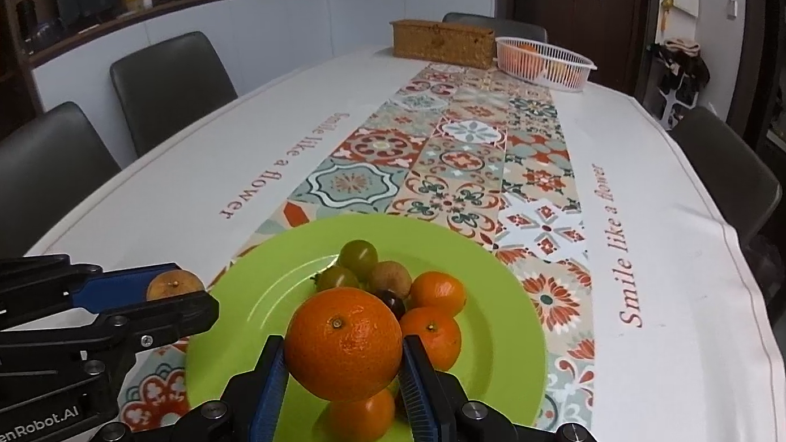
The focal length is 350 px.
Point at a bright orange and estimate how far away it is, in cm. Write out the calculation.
Position in the image: (342, 339)
Opposite edges: (285, 344), (401, 344)
Span in pixels = 401 - 285 = 116 px
True span ≈ 3.7 cm
Depth = focal length · true span / span in pixels = 350 · 3.7 / 116 = 11.2 cm
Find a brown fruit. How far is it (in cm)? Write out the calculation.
Position in the image: (389, 275)
Opposite edges: (371, 273), (411, 283)
Span in pixels = √((411 - 371)² + (283 - 273)²) = 41 px
True span ≈ 2.6 cm
Depth = focal length · true span / span in pixels = 350 · 2.6 / 41 = 22.2 cm
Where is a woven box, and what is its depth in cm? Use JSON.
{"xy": [418, 39], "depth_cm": 74.5}
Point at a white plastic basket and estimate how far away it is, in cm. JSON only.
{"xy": [547, 65], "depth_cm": 58.6}
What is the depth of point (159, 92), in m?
0.822
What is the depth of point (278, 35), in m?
1.308
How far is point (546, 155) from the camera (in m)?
0.388
